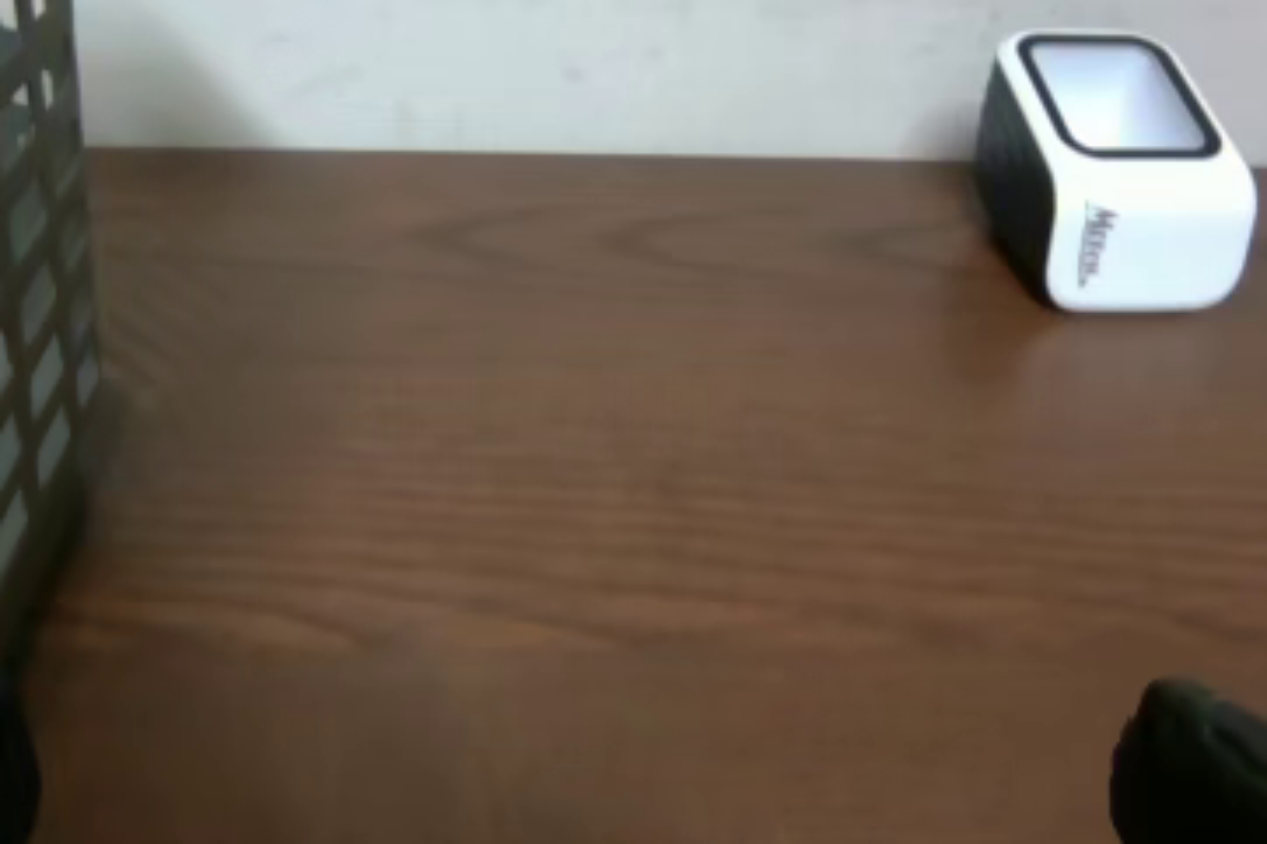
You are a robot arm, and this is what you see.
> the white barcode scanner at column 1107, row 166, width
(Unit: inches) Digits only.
4.5
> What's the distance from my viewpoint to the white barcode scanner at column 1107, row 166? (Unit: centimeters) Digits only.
46.4
